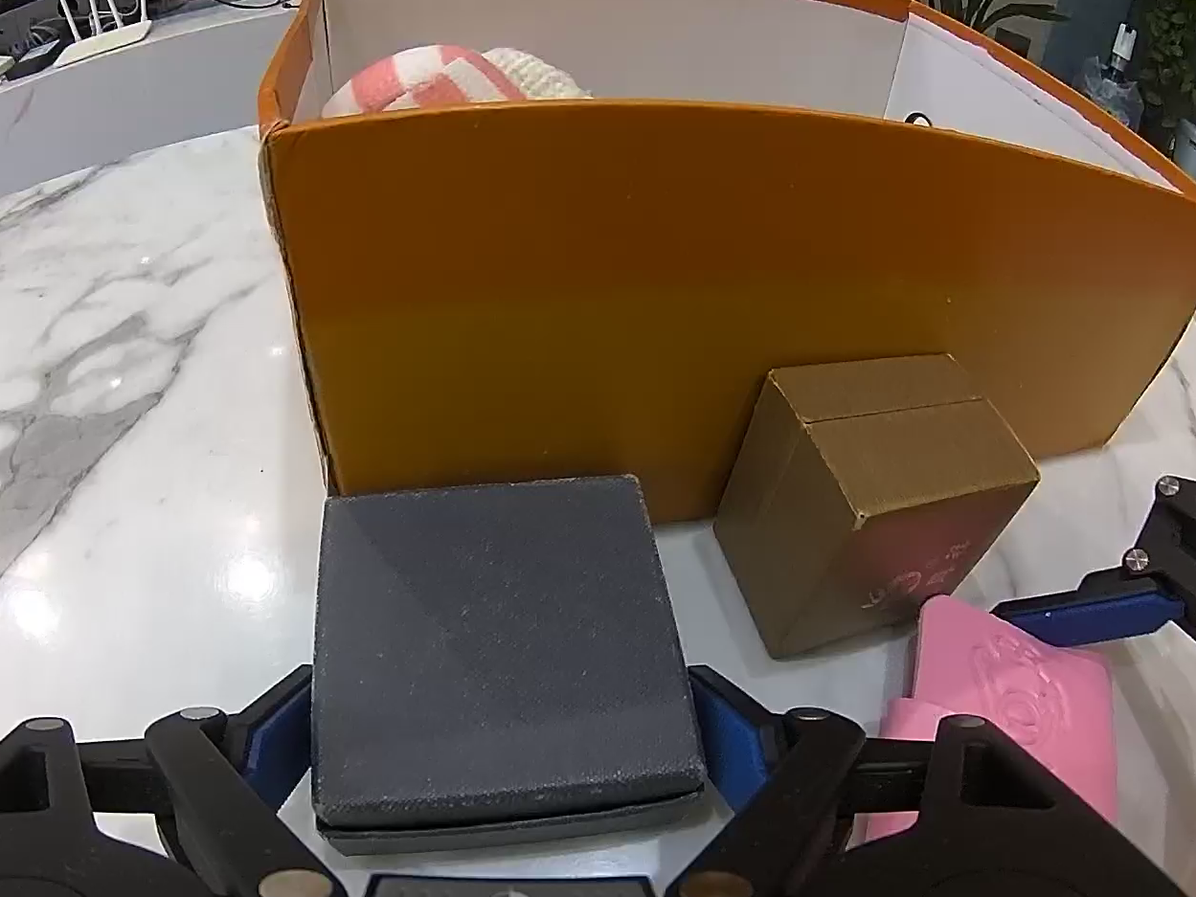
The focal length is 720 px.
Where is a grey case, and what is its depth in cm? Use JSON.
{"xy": [496, 648], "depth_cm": 12.4}
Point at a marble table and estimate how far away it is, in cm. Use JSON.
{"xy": [27, 409], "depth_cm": 22.4}
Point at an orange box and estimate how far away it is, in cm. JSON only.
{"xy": [697, 294], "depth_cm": 12.8}
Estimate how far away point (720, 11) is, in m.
0.26
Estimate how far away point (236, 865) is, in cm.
6.2
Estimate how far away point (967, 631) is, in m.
0.15
